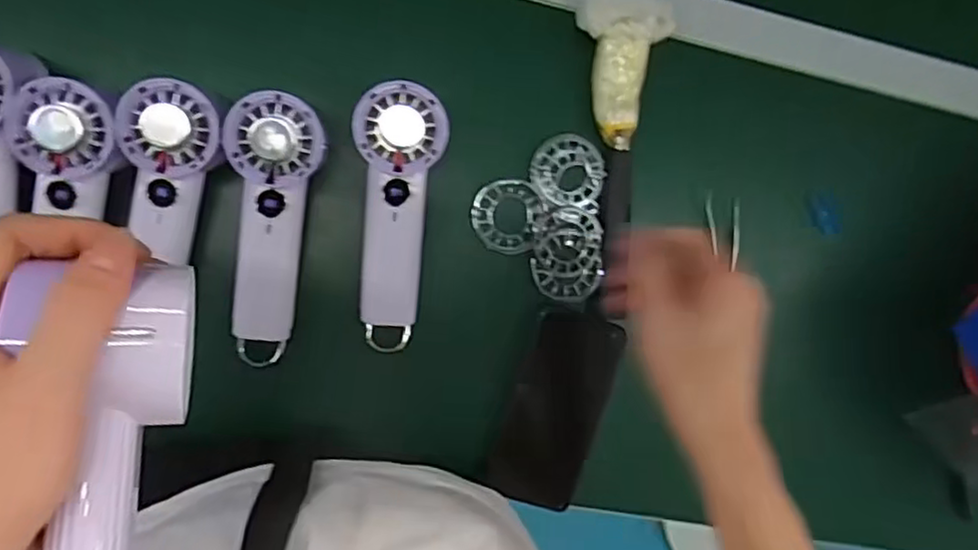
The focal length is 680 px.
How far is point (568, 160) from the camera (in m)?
0.538
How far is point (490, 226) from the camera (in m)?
0.538
